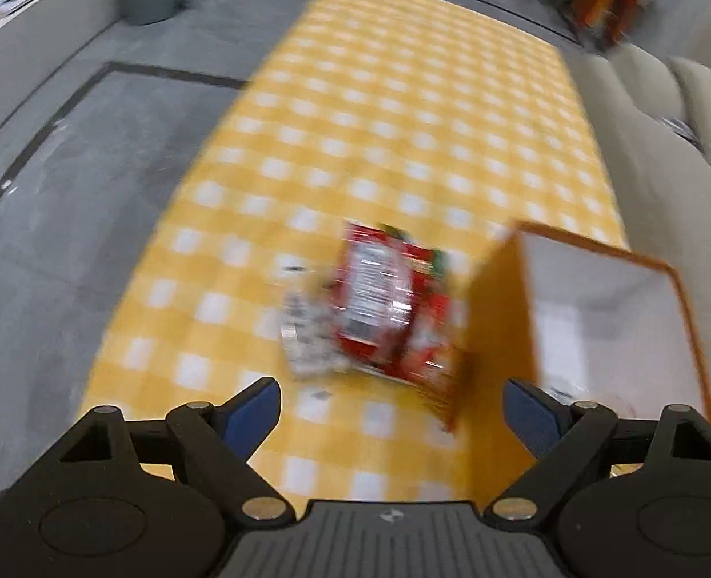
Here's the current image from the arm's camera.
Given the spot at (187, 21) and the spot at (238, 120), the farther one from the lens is the spot at (187, 21).
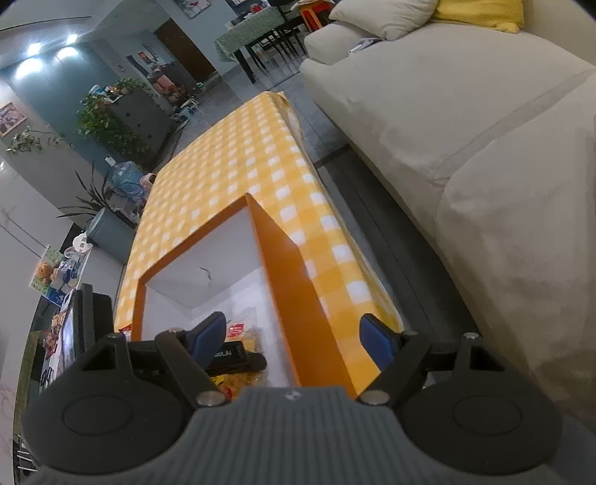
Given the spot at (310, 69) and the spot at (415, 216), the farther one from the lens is the spot at (310, 69).
